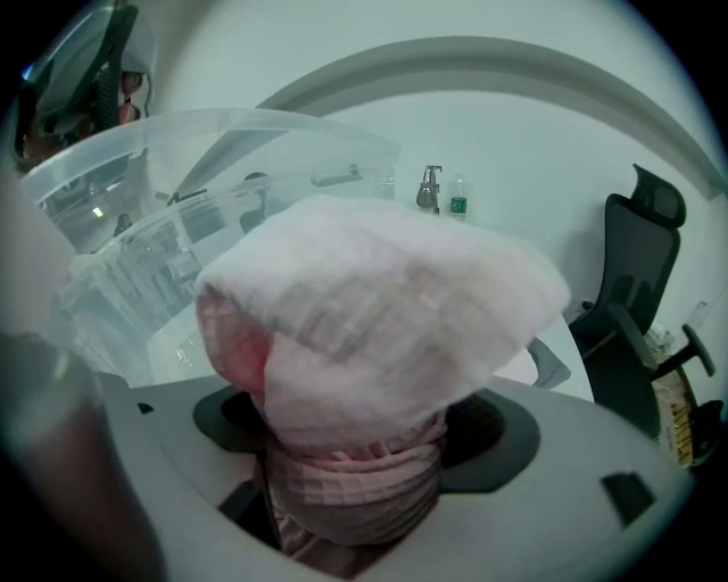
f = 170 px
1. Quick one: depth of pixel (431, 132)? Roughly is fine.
20 in
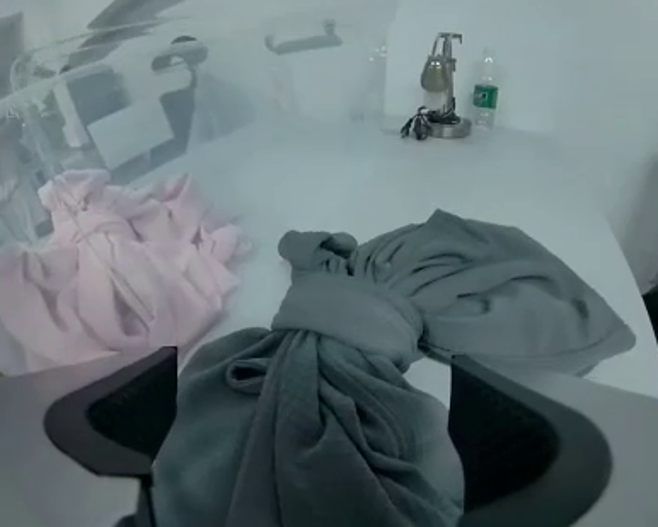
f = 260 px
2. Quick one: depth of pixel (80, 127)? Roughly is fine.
12 in
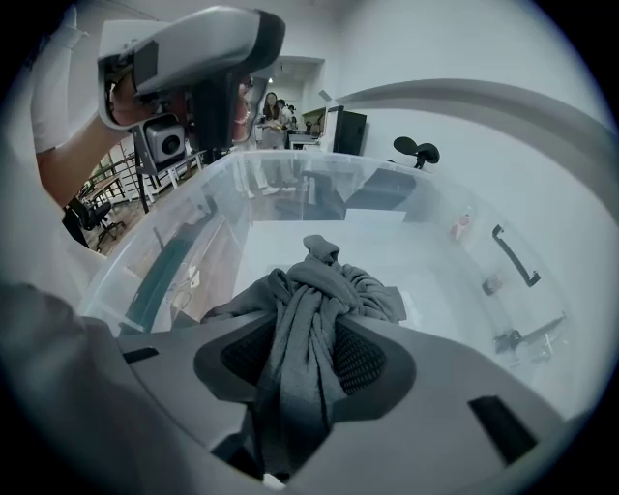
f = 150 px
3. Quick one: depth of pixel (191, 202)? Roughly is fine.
5 in
